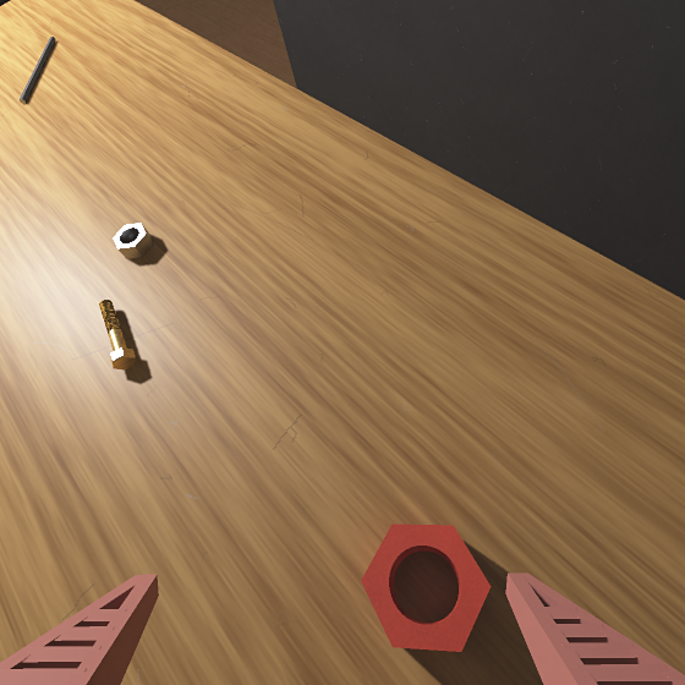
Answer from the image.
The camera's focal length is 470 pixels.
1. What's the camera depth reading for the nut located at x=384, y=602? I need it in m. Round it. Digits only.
0.14
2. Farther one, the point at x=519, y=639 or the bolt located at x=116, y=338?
bolt located at x=116, y=338
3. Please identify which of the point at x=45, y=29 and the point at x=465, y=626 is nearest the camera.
point at x=465, y=626
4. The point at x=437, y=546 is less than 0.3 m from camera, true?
Yes
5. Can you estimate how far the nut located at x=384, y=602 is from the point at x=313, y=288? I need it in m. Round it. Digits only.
0.13
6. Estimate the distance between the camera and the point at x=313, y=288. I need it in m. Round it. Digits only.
0.22
